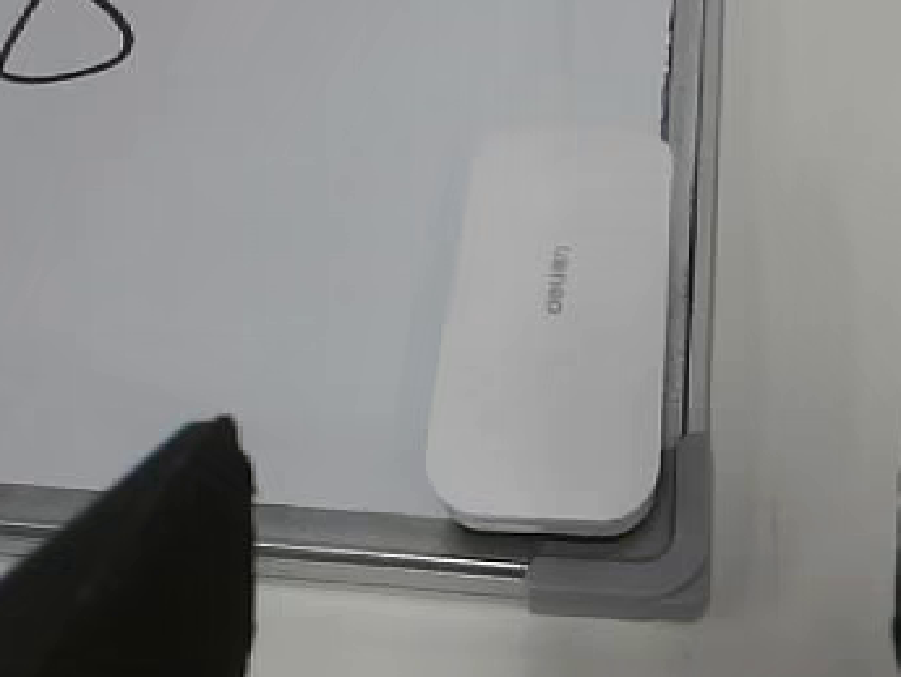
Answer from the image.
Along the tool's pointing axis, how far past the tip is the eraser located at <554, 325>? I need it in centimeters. 21.8
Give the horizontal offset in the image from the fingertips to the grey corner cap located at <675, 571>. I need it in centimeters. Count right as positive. 2.9
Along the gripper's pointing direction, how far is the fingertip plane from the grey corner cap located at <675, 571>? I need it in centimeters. 15.8
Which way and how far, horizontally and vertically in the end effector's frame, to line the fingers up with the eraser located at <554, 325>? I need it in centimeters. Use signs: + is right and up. [-0.1, -9.9]
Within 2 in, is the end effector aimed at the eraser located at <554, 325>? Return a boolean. false
